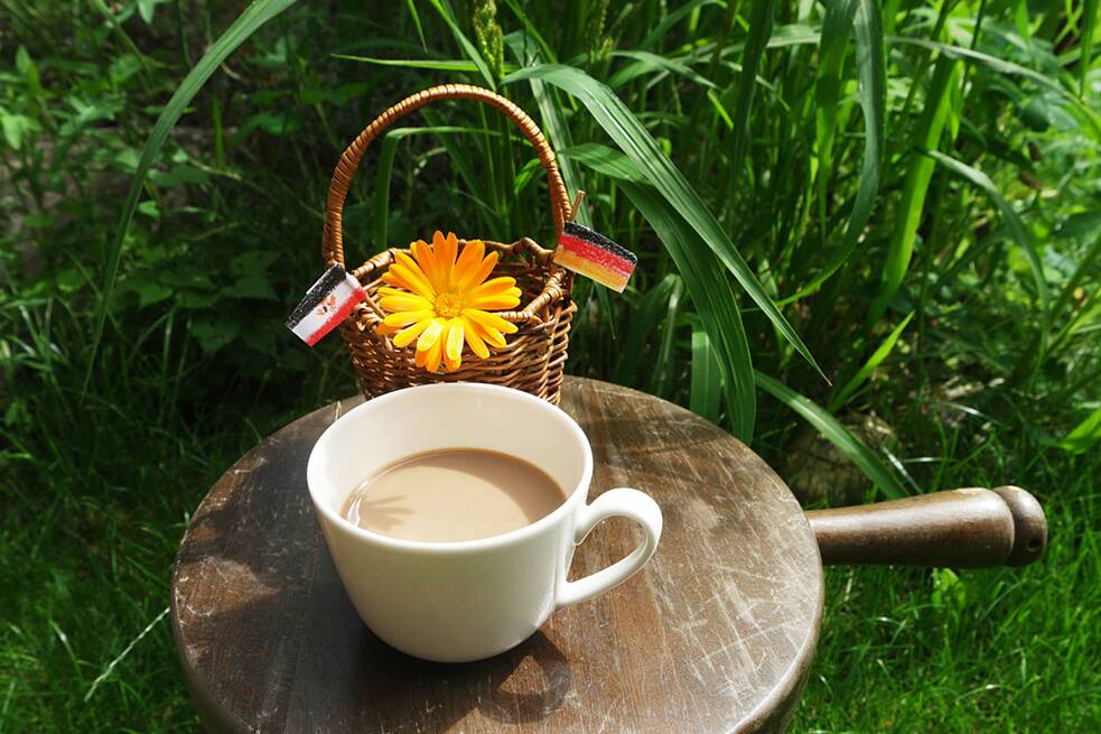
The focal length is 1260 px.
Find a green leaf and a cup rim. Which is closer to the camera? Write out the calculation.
Green leaf: pixel (664, 183), depth ≈ 53.5 cm
Cup rim: pixel (454, 544), depth ≈ 39.9 cm
Compare the depths: 39.9 < 53.5
Closer to the camera: cup rim
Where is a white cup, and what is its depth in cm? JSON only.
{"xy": [467, 570], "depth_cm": 40.0}
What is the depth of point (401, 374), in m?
0.485
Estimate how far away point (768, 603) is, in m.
0.471
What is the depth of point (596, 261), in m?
0.497
